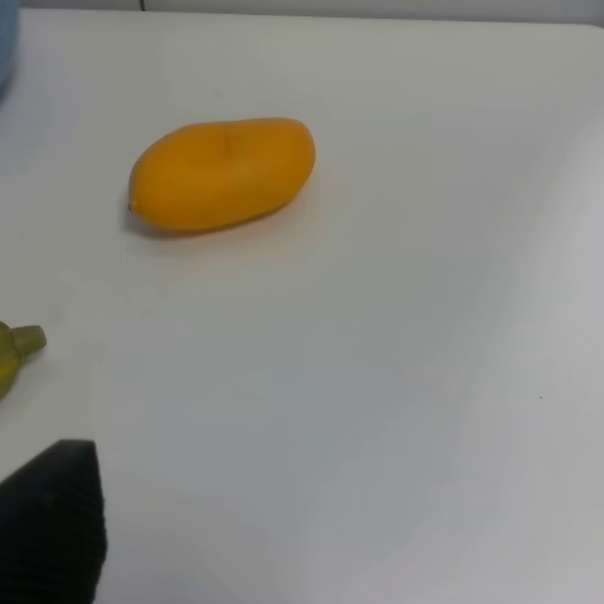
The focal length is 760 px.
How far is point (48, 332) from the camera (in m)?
0.454
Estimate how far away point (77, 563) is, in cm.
10.4
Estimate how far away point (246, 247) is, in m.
0.497
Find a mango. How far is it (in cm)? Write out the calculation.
Position in the image: (217, 175)
Endpoints: (130, 182), (312, 168)
Size in the image = sqrt((312 - 130)**2 + (182 - 168)**2) = 183 px
Actual size ~ 11.4 cm
Distance from the camera = focal length * actual size / size in the image = 760 * 11.4 / 183 = 47.3 cm
